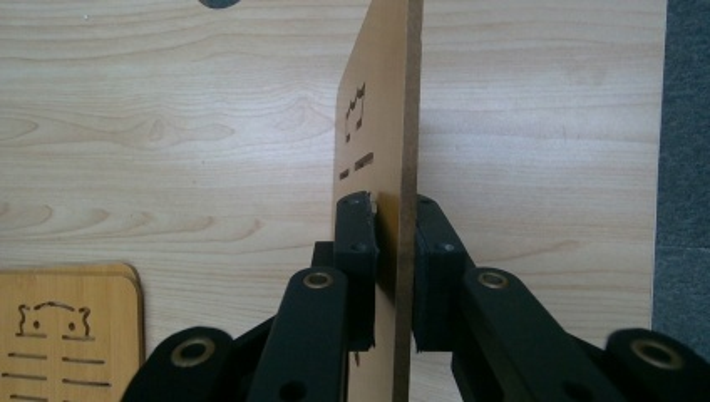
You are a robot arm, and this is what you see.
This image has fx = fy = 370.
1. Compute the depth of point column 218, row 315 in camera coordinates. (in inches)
9.2 inches
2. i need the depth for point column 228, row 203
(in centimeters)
23.2 centimeters
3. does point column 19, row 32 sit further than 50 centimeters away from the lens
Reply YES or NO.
NO
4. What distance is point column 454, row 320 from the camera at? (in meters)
0.076 meters
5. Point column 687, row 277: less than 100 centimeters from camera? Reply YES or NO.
YES
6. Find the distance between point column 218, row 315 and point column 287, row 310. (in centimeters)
19.3 centimeters
